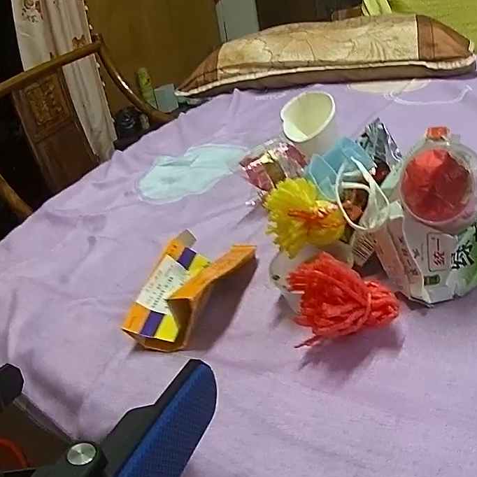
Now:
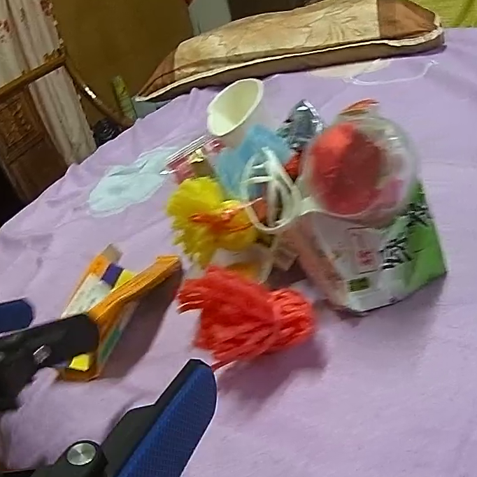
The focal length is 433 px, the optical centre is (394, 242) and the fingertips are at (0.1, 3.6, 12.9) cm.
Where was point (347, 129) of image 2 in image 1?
[440, 152]
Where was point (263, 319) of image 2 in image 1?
[360, 302]
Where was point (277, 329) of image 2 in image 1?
[368, 312]
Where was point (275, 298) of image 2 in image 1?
[366, 285]
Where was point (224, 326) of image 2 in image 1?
[332, 305]
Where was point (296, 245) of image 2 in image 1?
[378, 244]
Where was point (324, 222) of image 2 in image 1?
[410, 226]
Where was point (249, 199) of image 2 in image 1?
[340, 201]
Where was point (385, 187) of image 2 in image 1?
[467, 202]
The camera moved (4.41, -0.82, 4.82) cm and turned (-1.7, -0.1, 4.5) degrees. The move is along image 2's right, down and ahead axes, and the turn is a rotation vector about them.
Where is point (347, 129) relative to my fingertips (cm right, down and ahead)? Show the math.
In image 1: (440, 152)
Lens distortion: small
Without the rotation = (440, 152) rotated by (1.7, 0.1, -4.5) degrees = (433, 135)
Shift in x = 433 − 347 = 86 px
Pixels from centre = 433 − 394 = 39 px
Depth = (focal length × move right − pixels from centre × move ahead) ÷ shift = (433 × 4.41 − 39 × 4.82) ÷ 86 = (1909.53 − 187.98) ÷ 86 = 1721.55 ÷ 86 = 20.0 cm
Right of the camera ≈ -2.2 cm
Down from the camera ≈ -5.4 cm
Offset = (right, down, depth) − fingertips = (-2.2, -5.4, 20.0) − (0.1, 3.6, 12.9) = (-2.3, -9.0, 7.1) cm
Between the fingers? no
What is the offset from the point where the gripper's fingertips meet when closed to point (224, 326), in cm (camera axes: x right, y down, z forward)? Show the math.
In image 1: (332, 305)
Lens distortion: too large to triangulate
Depth by eye ≈ 18.0 cm
Right of the camera ≈ -7.6 cm
Down from the camera ≈ 3.7 cm
Offset = (right, down, depth) − fingertips = (-7.6, 3.7, 18.0) − (0.1, 3.6, 12.9) = (-7.7, 0.1, 5.1) cm
Between the fingers? no
